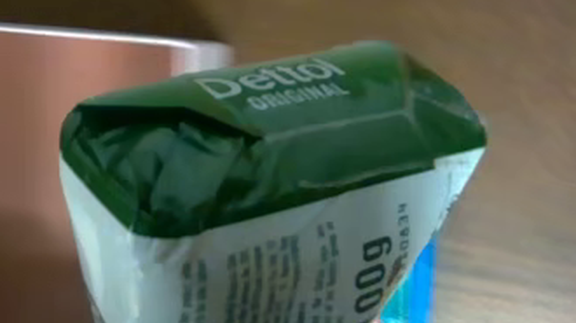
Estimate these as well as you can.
The depth of the surface at (308,274) is 0.06 metres.
From the lens, the surface at (32,65) is about 0.31 metres away.
In the depth comparison of the surface at (65,9) and the surface at (257,315), the closer one is the surface at (257,315).
In camera coordinates, the surface at (98,9) has a depth of 0.30 metres.
Looking through the camera, the surface at (260,28) is about 0.30 metres away.
